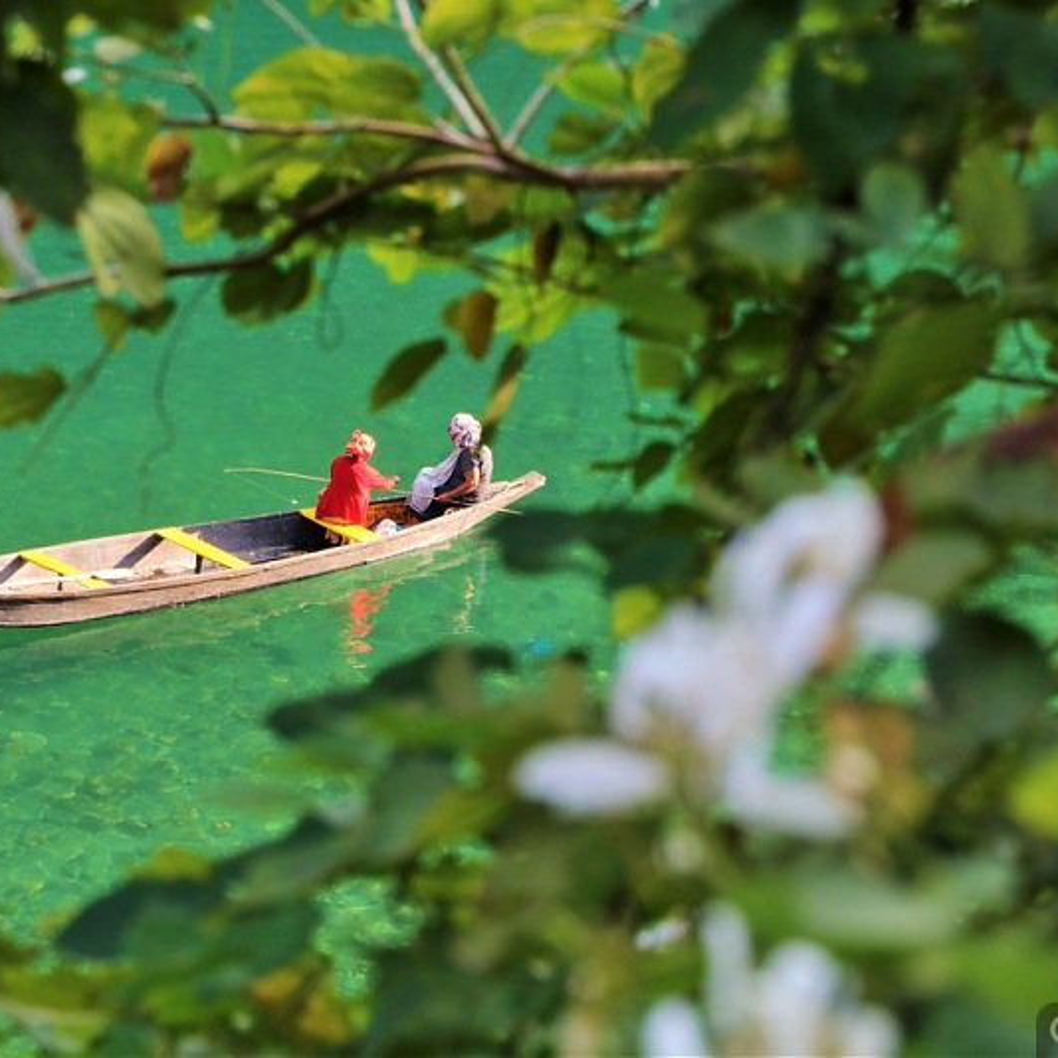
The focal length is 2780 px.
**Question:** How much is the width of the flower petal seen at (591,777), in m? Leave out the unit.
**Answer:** 0.020

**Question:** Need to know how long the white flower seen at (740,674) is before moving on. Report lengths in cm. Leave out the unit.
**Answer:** 10.5

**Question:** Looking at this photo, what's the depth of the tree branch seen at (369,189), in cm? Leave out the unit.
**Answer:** 123.0

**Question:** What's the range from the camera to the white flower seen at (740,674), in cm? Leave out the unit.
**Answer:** 71.9

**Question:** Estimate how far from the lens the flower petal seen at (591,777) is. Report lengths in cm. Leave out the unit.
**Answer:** 72.7

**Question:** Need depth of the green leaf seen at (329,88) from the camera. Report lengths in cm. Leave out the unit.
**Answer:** 121.3

